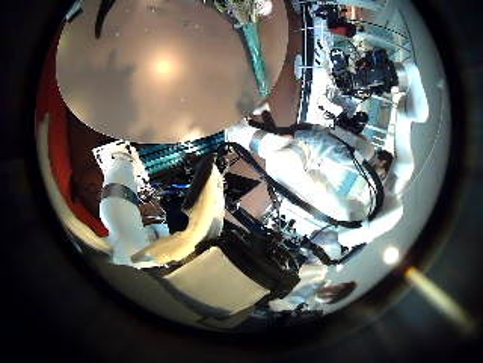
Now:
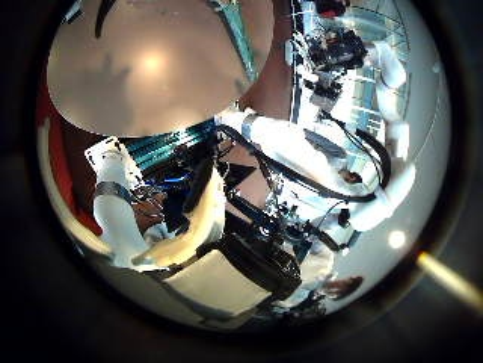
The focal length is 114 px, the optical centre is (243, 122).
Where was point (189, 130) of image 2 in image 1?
[199, 141]
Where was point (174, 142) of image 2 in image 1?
[183, 150]
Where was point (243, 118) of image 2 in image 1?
[252, 133]
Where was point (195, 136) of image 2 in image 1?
[204, 147]
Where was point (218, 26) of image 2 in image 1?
[235, 43]
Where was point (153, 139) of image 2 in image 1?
[163, 146]
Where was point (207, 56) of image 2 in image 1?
[223, 72]
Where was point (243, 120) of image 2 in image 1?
[252, 135]
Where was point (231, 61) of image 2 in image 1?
[245, 77]
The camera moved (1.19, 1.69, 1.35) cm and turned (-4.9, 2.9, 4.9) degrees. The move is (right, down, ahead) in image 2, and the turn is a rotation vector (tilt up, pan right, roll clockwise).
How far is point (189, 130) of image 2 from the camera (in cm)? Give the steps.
Match in image 1: (199, 141)
Lens distortion: small
Without the rotation = (199, 141) rotated by (4.9, -2.9, -4.9) degrees = (194, 135)
Disparity in x = 194 − 189 = 5 px, too small to triangulate
Estimated depth ≈ 37.7 cm
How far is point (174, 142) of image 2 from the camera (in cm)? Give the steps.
Match in image 1: (183, 150)
Lens distortion: too large to triangulate
Estimated depth ≈ 34.1 cm
